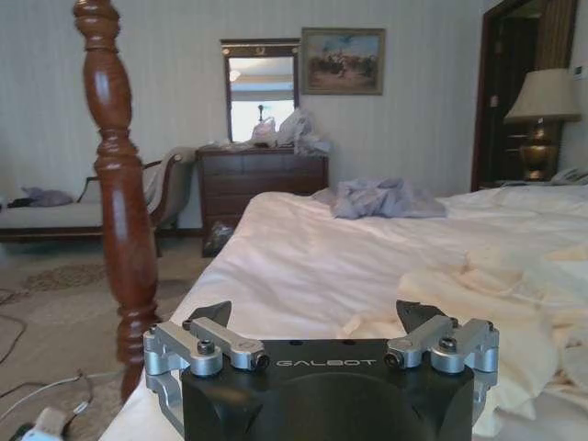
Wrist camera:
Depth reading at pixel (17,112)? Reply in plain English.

The depth is 11.5 feet.

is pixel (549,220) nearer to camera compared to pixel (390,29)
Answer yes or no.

Yes

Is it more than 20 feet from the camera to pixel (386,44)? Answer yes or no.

No

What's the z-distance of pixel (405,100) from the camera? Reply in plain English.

I'd say 12.0 feet.

